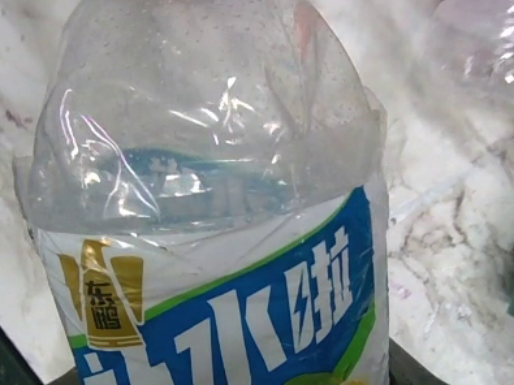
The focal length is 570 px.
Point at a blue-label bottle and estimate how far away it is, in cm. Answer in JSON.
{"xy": [225, 346], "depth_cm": 8.9}
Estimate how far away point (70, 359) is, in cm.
30.9
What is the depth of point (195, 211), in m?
0.083
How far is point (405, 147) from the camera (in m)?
0.284
